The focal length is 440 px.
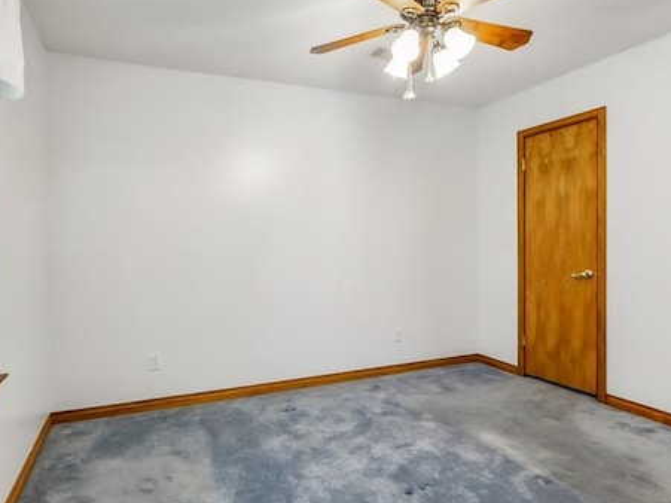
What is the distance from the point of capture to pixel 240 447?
2.50 meters

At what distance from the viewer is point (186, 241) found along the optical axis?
3.13 metres

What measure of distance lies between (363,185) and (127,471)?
2.67 metres

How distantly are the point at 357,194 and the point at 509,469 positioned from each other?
7.37 ft

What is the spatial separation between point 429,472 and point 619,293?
1966 millimetres

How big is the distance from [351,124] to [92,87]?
6.54ft

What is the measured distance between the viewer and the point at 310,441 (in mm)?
2600

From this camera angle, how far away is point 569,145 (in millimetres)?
3553

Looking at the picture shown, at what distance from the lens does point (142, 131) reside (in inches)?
117

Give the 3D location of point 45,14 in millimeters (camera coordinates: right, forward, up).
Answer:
(-1582, 2244, 1293)

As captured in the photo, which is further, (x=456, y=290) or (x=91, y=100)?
(x=456, y=290)

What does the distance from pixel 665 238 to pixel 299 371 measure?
2652 mm

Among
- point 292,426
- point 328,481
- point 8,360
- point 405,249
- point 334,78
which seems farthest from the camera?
point 405,249

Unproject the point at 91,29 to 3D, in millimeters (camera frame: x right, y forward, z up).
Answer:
(-1424, 2427, 1297)

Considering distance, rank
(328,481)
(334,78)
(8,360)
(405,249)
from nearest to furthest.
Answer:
(8,360)
(328,481)
(334,78)
(405,249)

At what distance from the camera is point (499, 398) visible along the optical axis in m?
3.39

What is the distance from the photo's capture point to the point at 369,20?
8.11ft

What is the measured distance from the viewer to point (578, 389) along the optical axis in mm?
3532

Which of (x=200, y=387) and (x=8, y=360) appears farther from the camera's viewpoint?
(x=200, y=387)

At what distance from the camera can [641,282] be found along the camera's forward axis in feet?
10.3

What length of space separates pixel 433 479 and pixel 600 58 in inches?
118

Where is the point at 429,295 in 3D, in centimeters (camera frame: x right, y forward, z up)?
(84, 413, -40)

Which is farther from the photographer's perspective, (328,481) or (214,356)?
(214,356)
